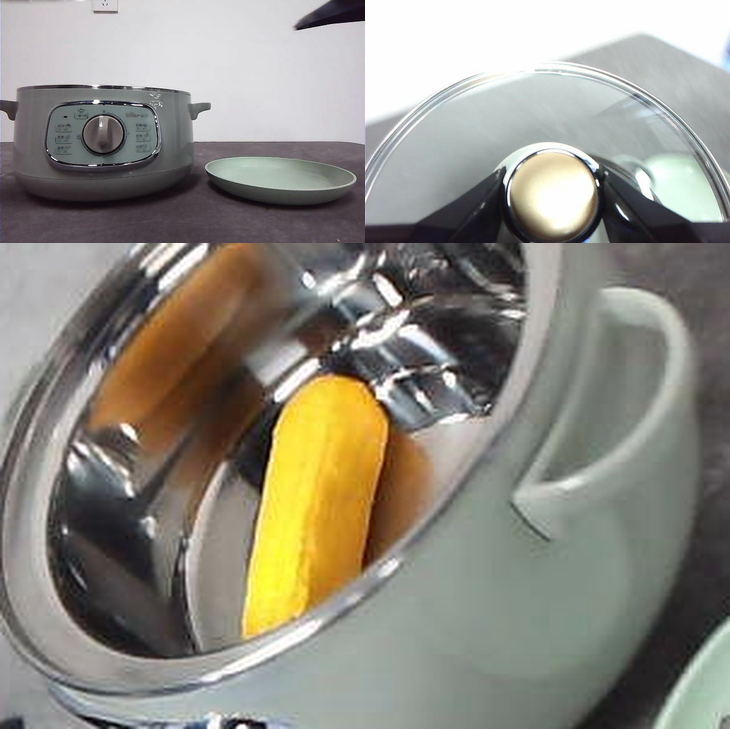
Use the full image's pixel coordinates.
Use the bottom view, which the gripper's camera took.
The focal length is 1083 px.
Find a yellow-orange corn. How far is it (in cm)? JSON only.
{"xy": [314, 506], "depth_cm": 39.1}
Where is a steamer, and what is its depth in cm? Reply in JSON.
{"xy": [405, 614], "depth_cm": 29.7}
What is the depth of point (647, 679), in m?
0.382
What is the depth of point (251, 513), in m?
0.448
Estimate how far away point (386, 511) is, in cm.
43.7
